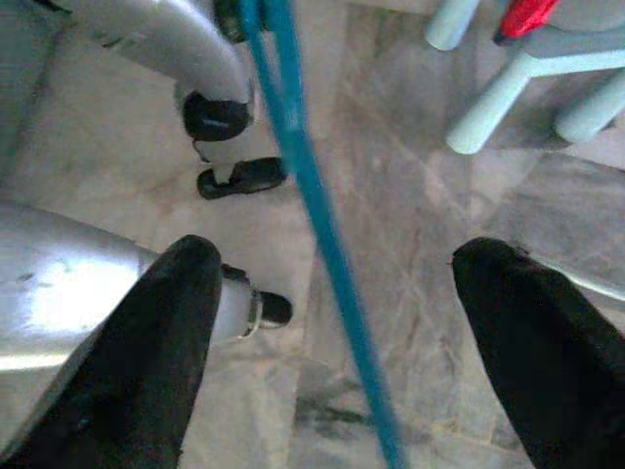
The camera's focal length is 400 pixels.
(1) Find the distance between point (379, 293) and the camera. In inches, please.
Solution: Estimated at 29.8 in.
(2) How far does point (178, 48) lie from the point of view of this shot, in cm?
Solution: 31.6 cm or so.
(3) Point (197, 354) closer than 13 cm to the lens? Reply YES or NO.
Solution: YES
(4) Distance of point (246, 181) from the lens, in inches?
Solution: 30.6 in.
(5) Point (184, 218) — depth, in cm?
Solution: It's about 79.1 cm away.
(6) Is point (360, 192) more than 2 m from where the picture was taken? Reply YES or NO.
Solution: NO
